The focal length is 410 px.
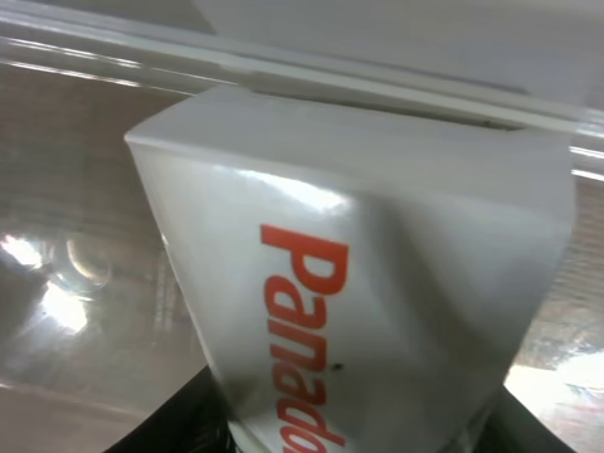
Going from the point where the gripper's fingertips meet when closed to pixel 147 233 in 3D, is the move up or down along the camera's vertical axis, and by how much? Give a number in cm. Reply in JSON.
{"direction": "up", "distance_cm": 3.2}

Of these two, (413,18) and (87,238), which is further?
(87,238)

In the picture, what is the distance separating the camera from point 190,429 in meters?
0.065

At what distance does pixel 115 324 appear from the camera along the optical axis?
0.140 metres

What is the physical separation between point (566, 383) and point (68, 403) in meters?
0.171

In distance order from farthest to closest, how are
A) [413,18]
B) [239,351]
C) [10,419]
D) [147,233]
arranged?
1. [10,419]
2. [147,233]
3. [413,18]
4. [239,351]

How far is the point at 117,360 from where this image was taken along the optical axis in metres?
0.144

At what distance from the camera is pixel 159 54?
0.383 ft

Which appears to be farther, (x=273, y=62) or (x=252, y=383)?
(x=273, y=62)

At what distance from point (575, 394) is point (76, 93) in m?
0.179

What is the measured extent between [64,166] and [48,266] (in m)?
0.034

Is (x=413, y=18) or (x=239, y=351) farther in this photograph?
(x=413, y=18)

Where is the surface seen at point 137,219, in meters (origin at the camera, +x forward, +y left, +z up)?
(0.130, 0.051, 0.002)

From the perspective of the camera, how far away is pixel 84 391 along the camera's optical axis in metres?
0.149

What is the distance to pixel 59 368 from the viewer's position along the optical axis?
0.148 m

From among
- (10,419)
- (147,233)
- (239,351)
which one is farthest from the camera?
(10,419)

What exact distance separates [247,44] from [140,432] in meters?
0.096

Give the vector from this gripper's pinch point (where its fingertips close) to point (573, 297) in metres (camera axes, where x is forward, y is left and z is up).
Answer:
(0.023, -0.076, 0.013)

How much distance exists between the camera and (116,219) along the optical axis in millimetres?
131

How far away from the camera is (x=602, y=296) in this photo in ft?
0.381

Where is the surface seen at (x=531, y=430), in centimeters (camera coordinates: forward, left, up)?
(5.9, -3.4, -3.1)

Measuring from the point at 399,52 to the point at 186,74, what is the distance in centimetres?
6.0

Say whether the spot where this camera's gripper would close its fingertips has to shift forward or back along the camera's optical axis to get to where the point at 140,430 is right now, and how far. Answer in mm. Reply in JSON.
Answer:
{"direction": "back", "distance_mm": 33}

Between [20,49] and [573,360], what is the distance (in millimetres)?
190

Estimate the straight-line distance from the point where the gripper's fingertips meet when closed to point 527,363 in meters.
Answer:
0.073

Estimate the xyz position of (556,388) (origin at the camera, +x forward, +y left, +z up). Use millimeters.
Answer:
(125, -81, -52)

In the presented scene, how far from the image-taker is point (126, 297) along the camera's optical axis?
137 millimetres
